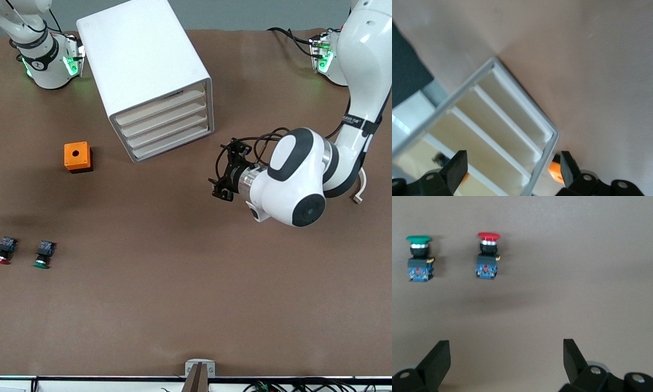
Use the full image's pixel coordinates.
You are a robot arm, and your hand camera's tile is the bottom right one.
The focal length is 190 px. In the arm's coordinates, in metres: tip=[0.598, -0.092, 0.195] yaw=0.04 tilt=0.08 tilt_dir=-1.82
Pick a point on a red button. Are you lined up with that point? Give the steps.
Red button: pixel (487, 256)
Going straight down, the gripper lands at: (515, 282)
Error right in the picture ≈ -0.045 m
Error up in the picture ≈ 0.054 m
Picture right, in the arm's axes = (cos(yaw), sin(yaw)) = (cos(0.04), sin(0.04)) = (0.999, 0.040)
Picture up, in the arm's axes = (-sin(yaw), cos(yaw)) = (-0.040, 0.999)
Move = error right × picture right + error up × picture up = -0.045 × (0.999, 0.040) + 0.054 × (-0.040, 0.999) = (-0.047, 0.052) m
Target = tip + move = (0.598, -0.092) + (-0.047, 0.052) = (0.551, -0.040) m
Length of the move = √((-0.047)² + 0.052²) = 0.070 m
Lined up (within 0.02 m)? 0.070 ≥ 0.02, so no
